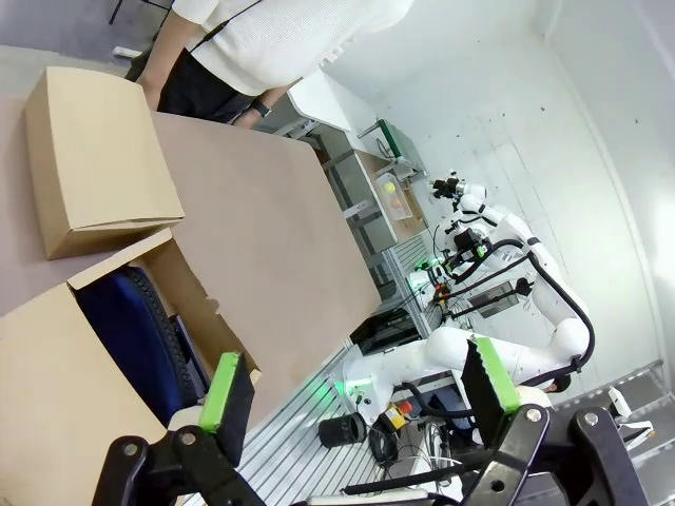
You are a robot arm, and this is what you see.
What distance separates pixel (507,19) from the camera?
2530mm
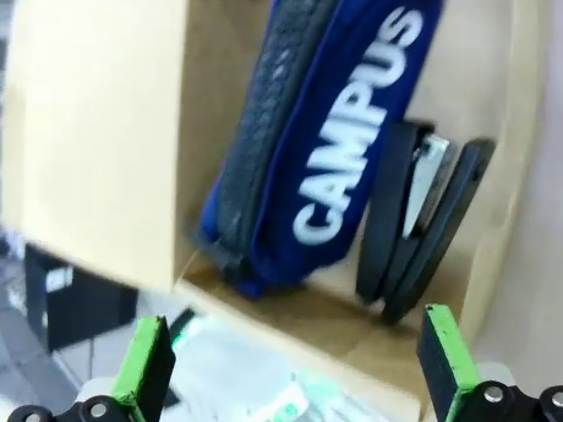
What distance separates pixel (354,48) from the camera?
206mm
